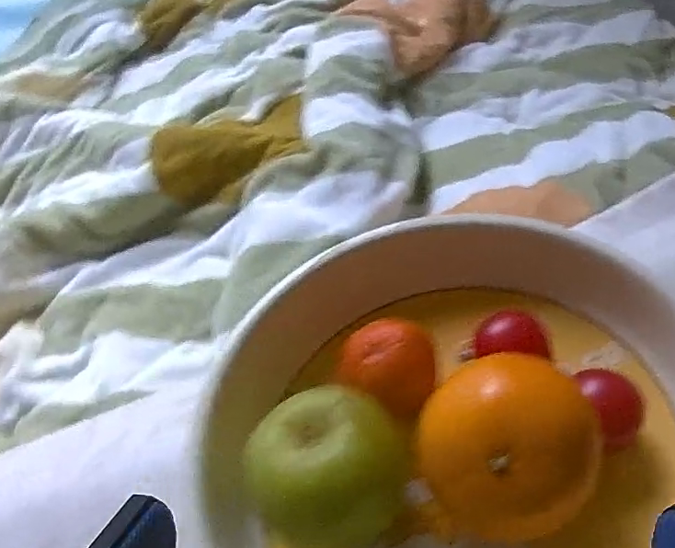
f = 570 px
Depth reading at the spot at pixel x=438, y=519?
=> Depth: 181mm.
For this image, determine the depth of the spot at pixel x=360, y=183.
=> Roughly 471mm.
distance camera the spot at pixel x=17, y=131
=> Around 657mm.
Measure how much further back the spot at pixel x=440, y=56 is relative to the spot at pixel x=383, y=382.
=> The spot at pixel x=440, y=56 is 509mm farther back.
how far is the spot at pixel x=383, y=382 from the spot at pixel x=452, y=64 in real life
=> ~613mm
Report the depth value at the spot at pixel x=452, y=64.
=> Roughly 700mm.
